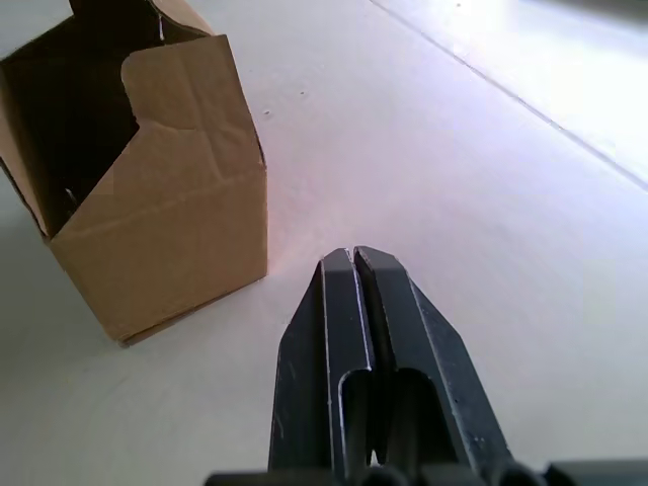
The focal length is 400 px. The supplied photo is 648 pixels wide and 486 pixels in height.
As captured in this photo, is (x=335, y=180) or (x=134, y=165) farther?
(x=335, y=180)

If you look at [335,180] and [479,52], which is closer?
[335,180]

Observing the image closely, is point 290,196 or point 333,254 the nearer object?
point 333,254

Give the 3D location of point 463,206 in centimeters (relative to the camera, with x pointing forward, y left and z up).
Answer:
(19.2, -6.6, 1.9)

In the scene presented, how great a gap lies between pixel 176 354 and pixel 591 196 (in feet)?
0.675

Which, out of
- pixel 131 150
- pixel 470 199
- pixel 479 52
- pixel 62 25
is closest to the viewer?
pixel 131 150

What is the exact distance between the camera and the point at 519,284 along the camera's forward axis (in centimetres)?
16.7

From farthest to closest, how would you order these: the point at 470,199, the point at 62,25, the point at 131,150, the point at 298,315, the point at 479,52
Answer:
the point at 479,52 → the point at 470,199 → the point at 62,25 → the point at 131,150 → the point at 298,315

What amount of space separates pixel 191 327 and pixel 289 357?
0.352 feet

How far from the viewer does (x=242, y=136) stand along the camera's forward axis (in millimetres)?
124

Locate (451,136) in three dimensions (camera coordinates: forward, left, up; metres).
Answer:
(0.223, -0.069, 0.061)

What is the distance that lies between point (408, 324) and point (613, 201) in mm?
184

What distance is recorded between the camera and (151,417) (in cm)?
13.7

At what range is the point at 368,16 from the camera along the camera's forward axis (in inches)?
11.98

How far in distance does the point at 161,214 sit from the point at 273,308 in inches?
2.39

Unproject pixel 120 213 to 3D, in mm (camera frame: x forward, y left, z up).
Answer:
(116, 61, 9)

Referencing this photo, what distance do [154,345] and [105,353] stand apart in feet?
0.060

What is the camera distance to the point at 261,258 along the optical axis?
0.163m

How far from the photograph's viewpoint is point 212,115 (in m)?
0.117

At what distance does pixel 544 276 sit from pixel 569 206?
0.157 feet

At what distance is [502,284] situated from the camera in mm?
167

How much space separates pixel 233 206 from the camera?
0.450 ft

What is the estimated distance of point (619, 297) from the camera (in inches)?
6.42
